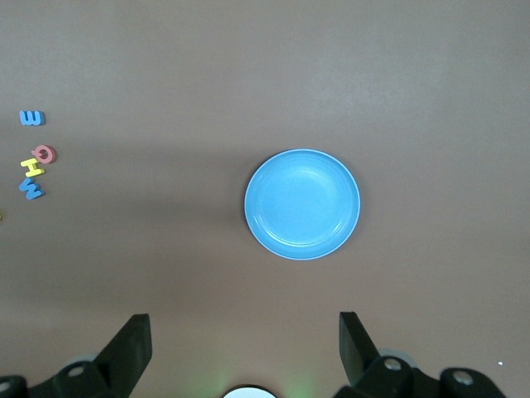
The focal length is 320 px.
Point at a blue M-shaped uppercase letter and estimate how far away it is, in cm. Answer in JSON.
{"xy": [30, 118], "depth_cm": 56.0}
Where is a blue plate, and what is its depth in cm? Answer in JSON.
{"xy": [302, 199], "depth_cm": 56.4}
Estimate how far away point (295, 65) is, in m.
0.515
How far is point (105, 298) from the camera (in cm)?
64.9
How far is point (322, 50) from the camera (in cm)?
50.7
